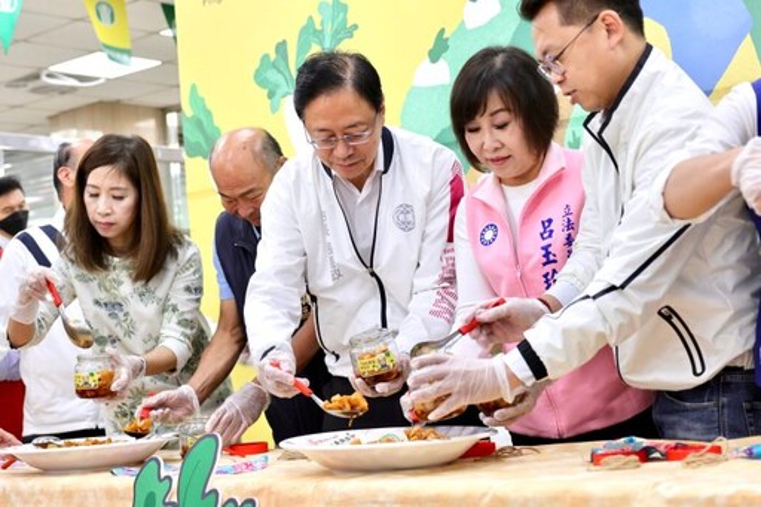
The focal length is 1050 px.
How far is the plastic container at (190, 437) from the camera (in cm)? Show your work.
Opposite edges: (206, 418), (179, 449)
Real span ≈ 8.1 cm
Apparent span = √((206 - 179)² + (449 - 418)²) = 41 px
Depth = focal length · real span / apparent span = 1050 · 8.1 / 41 = 207.4 cm
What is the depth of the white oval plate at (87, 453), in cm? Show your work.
Opposite edges: (0, 454), (170, 442)
Real span ≈ 32.6 cm
Apparent span = √((170 - 0)² + (454 - 442)²) = 170 px
Depth = focal length · real span / apparent span = 1050 · 32.6 / 170 = 201.4 cm
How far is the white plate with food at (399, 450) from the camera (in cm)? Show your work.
Opposite edges: (280, 447), (493, 435)
Real span ≈ 32.1 cm
Apparent span = √((493 - 280)² + (447 - 435)²) = 213 px
Depth = focal length · real span / apparent span = 1050 · 32.1 / 213 = 158.2 cm
